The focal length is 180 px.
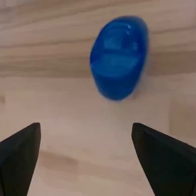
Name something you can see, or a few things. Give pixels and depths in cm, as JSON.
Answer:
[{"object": "blue bottle", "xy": [118, 56], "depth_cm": 13.1}]

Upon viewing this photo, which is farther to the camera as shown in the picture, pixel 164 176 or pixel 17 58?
pixel 17 58

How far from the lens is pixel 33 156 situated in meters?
0.09

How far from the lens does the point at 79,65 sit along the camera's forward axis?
238 mm

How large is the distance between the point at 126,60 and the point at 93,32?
120mm

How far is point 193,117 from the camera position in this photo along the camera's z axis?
7.83 inches

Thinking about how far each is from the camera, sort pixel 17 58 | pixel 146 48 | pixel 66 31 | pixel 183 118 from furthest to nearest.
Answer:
pixel 17 58 → pixel 66 31 → pixel 183 118 → pixel 146 48

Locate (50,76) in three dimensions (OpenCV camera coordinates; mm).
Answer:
(-70, -32, 252)

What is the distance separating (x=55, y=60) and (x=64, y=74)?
2.5 centimetres

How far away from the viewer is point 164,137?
88 millimetres

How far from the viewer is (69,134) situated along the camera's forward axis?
241 millimetres

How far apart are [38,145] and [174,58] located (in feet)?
0.57

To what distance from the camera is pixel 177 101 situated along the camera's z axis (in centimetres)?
20.3

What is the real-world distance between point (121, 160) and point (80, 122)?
0.225ft

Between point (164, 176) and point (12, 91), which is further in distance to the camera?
point (12, 91)

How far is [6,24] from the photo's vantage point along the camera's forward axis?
27.9 cm

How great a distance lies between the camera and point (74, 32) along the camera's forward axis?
0.24m

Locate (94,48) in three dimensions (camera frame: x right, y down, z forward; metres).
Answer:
(-0.004, -0.039, 0.138)
